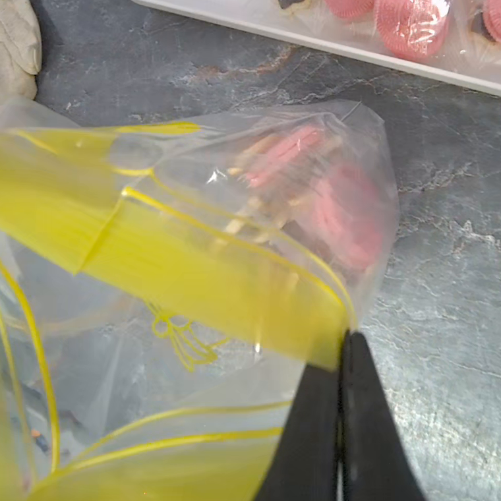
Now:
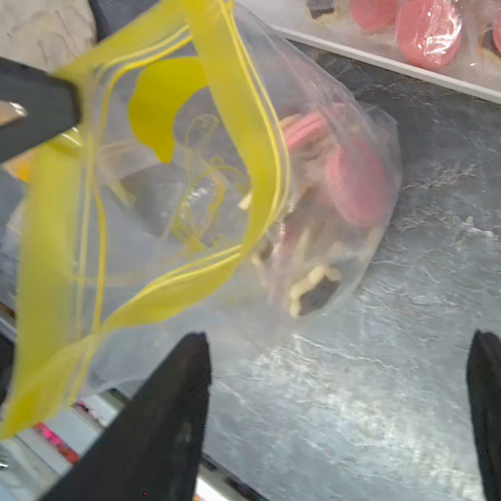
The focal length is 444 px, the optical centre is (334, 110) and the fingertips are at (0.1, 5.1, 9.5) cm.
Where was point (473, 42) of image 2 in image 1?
[462, 27]
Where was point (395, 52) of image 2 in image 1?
[375, 43]
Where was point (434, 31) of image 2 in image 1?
[417, 18]
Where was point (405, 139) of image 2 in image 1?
[393, 139]
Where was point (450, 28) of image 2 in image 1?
[436, 12]
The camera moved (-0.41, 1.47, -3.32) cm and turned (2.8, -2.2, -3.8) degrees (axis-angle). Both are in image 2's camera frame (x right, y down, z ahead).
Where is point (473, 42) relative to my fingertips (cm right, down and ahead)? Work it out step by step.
Match in image 1: (462, 27)
Lens distortion: small
Corrected for the turn = (462, 27) rotated by (-2.8, 2.2, 3.8) degrees = (484, 58)
Parallax in y = 58 - 42 = 16 px
Pixels from centre = 58 - 110 = -52 px
Depth = (focal length × move down - pixels from centre × move ahead) / parallax = (444 × 1.47 - (-52) × (-3.32)) / 16 = (652.68 - 172.64) / 16 = 480.04 / 16 = 30.0 cm
Right of the camera ≈ 9.4 cm
Down from the camera ≈ -4.3 cm
Offset = (right, down, depth) - fingertips = (9.4, -4.3, 30.0) - (0.1, 5.1, 9.5) = (9.3, -9.4, 20.5) cm
If I closed now, would that point be between the fingertips? no
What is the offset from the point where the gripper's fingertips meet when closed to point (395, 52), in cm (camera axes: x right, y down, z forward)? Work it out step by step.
Match in image 1: (375, 43)
Lens distortion: small
Corrected for the turn = (375, 43) rotated by (-2.8, 2.2, 3.8) degrees = (396, 68)
Parallax in y = 68 - 52 = 16 px
Pixels from centre = 68 - 110 = -42 px
Depth = (focal length × move down - pixels from centre × move ahead) / parallax = (444 × 1.47 - (-42) × (-3.32)) / 16 = (652.68 - 139.44) / 16 = 513.24 / 16 = 32.1 cm
Right of the camera ≈ 4.4 cm
Down from the camera ≈ -3.9 cm
Offset = (right, down, depth) - fingertips = (4.4, -3.9, 32.1) - (0.1, 5.1, 9.5) = (4.3, -9.0, 22.6) cm
If I closed now, would that point be between the fingertips? no
